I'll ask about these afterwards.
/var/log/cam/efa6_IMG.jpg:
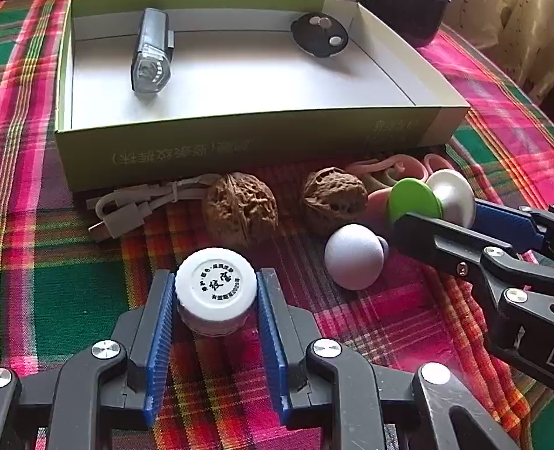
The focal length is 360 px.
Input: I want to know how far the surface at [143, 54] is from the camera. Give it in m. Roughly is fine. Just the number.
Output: 0.16
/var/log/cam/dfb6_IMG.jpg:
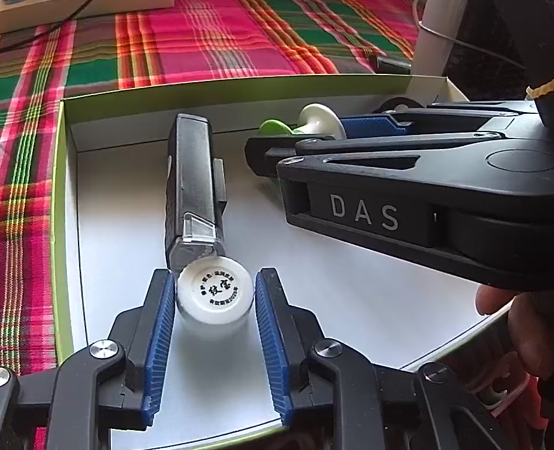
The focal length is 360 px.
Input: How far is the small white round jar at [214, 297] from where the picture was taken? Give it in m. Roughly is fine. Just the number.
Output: 0.11
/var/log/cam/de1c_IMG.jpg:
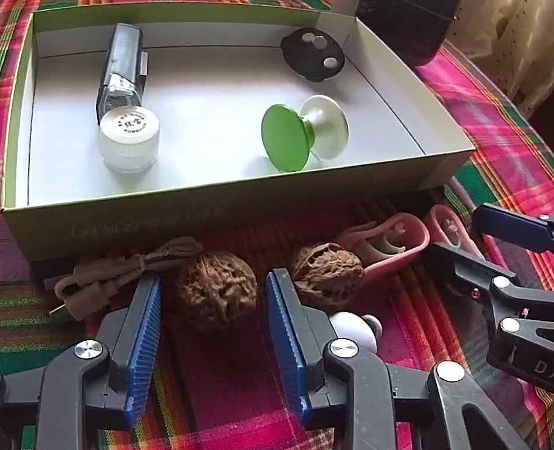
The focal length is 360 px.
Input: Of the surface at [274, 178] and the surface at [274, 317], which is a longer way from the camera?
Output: surface at [274, 178]
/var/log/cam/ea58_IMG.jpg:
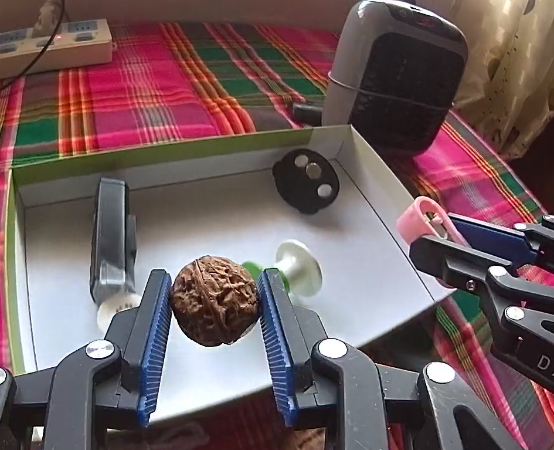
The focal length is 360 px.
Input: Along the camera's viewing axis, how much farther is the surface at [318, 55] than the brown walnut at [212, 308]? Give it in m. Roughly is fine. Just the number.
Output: 0.34
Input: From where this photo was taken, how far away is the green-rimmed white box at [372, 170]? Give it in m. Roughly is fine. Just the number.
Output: 0.26
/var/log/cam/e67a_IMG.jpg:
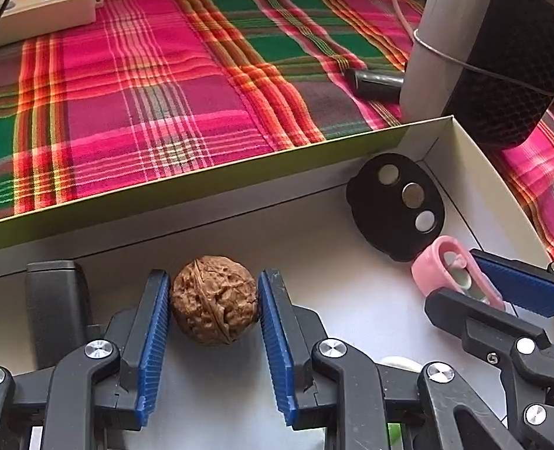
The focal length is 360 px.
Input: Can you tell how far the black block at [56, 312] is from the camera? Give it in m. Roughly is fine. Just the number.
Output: 0.09
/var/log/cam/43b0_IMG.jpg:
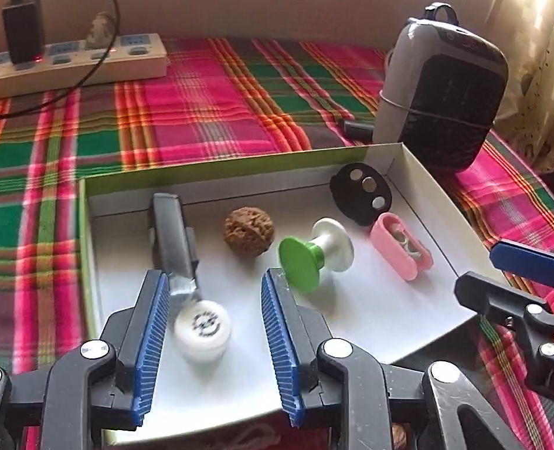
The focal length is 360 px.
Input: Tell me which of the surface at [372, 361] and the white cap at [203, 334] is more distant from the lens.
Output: white cap at [203, 334]
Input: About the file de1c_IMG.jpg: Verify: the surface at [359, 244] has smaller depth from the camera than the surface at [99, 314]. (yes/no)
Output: No.
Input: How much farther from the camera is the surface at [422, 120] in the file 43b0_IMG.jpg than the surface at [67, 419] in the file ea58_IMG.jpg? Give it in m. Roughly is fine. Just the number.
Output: 0.22
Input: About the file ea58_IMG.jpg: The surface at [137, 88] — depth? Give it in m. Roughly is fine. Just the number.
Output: 0.29
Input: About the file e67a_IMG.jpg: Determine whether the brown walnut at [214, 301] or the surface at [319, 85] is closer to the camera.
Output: brown walnut at [214, 301]
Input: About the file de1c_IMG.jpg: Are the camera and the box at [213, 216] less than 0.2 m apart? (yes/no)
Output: Yes.
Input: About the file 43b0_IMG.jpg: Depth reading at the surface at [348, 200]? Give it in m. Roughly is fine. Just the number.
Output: 0.25
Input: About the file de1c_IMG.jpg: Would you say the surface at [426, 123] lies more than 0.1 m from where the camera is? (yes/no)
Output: Yes.
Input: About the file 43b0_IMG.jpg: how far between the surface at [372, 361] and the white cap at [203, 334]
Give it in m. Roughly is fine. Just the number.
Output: 0.10
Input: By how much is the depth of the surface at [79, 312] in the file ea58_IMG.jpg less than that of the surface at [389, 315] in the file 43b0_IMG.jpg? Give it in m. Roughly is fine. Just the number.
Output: 0.05
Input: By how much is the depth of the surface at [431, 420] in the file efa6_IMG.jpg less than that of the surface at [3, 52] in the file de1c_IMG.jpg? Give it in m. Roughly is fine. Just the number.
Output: 0.11
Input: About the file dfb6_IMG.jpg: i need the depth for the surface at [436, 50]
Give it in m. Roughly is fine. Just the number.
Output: 0.22
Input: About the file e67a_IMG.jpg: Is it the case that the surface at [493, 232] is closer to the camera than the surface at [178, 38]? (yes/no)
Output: Yes.
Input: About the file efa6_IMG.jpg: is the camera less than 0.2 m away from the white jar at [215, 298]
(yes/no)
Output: Yes.
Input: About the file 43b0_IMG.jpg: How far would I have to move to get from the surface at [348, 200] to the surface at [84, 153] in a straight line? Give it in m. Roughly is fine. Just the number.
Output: 0.20
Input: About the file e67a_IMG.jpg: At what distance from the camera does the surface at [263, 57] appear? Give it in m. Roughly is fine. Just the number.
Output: 0.22
